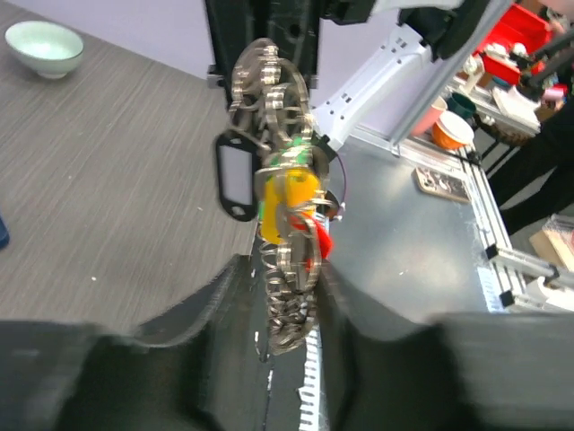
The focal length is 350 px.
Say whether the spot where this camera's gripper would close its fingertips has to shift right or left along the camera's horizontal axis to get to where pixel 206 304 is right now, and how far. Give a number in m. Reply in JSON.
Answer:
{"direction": "left", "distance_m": 0.017}

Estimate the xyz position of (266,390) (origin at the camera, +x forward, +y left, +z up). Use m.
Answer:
(0.433, 0.026, -0.214)

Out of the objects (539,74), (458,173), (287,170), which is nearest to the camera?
(287,170)

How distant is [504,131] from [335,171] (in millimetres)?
1101

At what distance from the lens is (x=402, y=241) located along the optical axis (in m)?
0.69

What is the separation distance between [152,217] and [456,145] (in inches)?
31.50

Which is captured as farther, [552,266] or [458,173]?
[458,173]

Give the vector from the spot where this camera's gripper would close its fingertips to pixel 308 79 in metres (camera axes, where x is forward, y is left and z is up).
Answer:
(0.081, -0.017, 0.109)

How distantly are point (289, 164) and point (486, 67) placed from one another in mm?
1399

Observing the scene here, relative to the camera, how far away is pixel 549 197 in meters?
1.67

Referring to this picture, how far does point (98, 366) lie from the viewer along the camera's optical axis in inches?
1.22

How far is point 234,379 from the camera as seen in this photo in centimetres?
7.8

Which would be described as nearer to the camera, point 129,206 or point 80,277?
point 80,277

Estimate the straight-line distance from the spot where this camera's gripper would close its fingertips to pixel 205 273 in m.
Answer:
0.37

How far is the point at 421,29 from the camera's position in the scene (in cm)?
47.5

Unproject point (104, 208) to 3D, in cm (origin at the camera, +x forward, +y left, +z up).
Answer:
(50.2, 26.3, 1.2)

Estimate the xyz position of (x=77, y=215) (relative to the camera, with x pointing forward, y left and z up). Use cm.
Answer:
(48.1, 29.0, 0.2)

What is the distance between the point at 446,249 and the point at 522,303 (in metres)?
0.17

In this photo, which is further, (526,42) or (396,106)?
(526,42)

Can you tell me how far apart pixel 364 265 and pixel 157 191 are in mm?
366

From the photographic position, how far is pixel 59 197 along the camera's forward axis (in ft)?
1.60

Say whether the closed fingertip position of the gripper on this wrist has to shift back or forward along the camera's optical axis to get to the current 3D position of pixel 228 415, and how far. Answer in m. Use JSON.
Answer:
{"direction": "back", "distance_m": 0.075}

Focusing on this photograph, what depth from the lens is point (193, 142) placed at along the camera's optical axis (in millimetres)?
645

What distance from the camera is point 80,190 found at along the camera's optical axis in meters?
0.51

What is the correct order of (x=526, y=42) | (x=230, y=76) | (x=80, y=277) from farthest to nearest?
(x=526, y=42), (x=80, y=277), (x=230, y=76)

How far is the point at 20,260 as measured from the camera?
421 mm

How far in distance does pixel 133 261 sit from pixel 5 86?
38.4 cm
